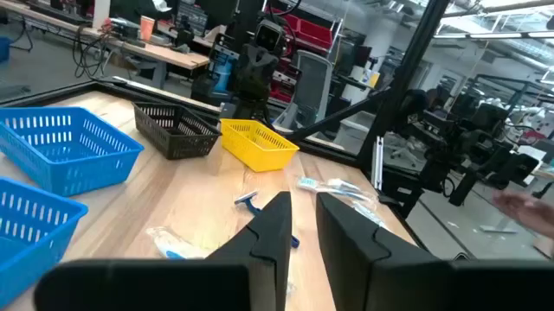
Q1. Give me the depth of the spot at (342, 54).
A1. 3961 millimetres, roughly.

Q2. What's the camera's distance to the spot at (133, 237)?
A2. Somewhere near 310 millimetres.

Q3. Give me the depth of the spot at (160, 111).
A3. That's 588 millimetres.

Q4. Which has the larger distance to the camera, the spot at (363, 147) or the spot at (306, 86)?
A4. My answer is the spot at (306, 86).

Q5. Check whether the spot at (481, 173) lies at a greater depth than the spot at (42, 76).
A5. No

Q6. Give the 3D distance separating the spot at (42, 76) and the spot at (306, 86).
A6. They're about 2681 millimetres apart.

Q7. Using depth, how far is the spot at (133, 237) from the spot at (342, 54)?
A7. roughly 4107 millimetres

